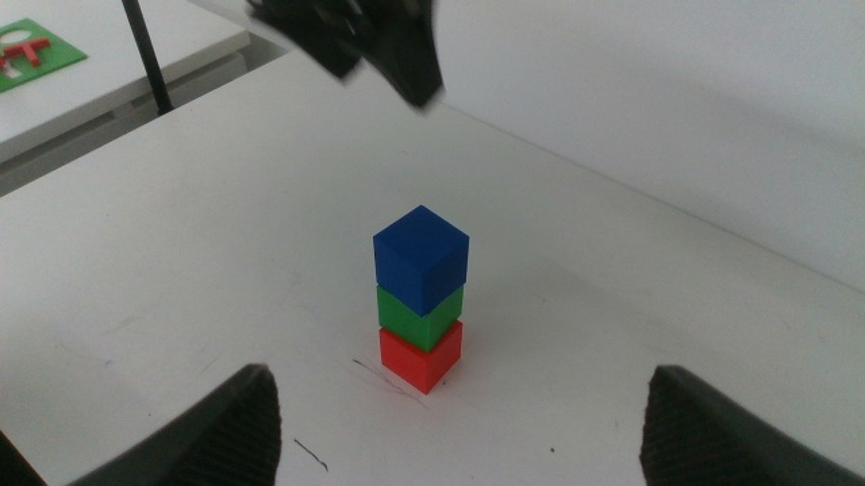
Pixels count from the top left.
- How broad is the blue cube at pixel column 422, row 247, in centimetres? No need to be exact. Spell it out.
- Seven centimetres.
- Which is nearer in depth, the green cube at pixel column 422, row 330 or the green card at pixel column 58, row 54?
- The green cube.
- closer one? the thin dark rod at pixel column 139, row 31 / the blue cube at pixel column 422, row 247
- The blue cube.
